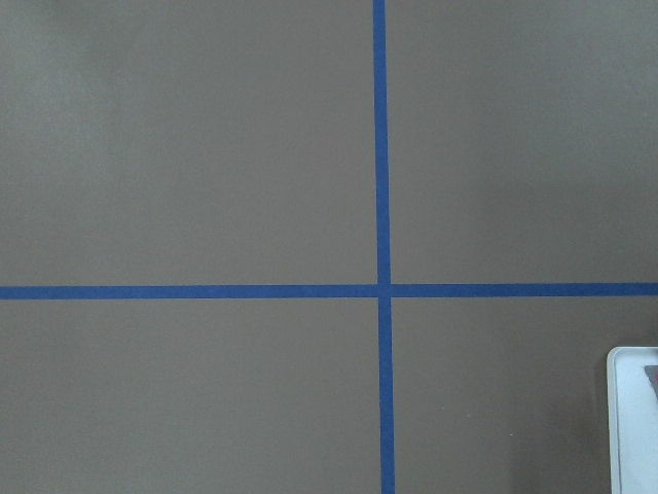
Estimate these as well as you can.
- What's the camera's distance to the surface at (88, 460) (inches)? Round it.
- 14 in, roughly.
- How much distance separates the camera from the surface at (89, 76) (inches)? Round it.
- 15 in from the camera.
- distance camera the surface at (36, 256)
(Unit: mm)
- 372 mm from the camera.
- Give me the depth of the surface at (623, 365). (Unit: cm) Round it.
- 35 cm.
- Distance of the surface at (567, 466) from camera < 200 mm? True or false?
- False.
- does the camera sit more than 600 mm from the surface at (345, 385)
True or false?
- False.
